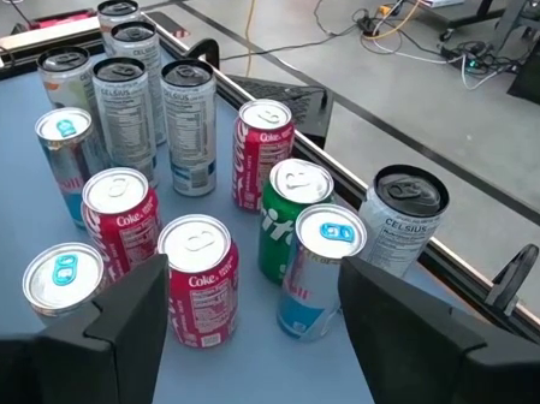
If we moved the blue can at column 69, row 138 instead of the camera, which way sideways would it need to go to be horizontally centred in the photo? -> right
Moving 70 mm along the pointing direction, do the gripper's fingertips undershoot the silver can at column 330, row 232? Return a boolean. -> True
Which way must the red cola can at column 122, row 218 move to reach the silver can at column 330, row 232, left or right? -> right
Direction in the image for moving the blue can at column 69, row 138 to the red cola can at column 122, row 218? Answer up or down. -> down
